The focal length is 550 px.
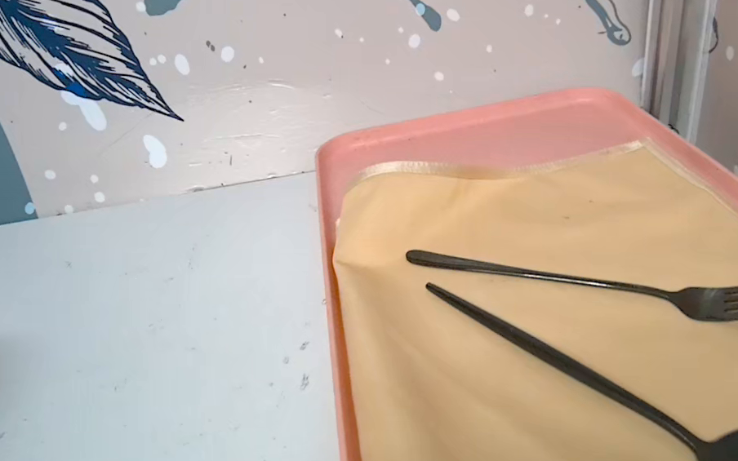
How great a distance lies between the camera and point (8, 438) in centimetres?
28.5

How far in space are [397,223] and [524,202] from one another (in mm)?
88

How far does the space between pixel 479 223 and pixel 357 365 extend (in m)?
0.134

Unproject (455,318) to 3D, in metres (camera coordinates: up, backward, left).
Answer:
(-0.043, -0.285, -0.047)

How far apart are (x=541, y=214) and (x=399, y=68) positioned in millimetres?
221

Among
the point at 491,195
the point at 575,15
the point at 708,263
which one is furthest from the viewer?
the point at 575,15

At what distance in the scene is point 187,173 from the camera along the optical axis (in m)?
0.542

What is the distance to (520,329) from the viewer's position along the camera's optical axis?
0.896ft

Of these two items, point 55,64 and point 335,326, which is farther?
point 55,64

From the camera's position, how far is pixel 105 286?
0.381 metres

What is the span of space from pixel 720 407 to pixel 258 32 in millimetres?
436

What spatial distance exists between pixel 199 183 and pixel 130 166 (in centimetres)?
9.8

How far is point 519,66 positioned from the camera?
50.9 cm

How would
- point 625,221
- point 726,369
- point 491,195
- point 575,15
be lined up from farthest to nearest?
point 575,15
point 491,195
point 625,221
point 726,369

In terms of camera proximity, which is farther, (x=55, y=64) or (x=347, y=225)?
(x=55, y=64)

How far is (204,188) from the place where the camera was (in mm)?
472

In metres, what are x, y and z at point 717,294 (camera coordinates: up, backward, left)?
(-0.031, -0.263, -0.180)

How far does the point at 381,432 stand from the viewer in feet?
0.764

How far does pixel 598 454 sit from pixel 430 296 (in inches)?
4.77

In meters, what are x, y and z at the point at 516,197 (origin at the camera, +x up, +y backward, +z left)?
(0.021, -0.371, -0.104)

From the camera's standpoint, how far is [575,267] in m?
0.305

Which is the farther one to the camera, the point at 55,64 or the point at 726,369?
the point at 55,64

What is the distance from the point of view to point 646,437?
21.2cm
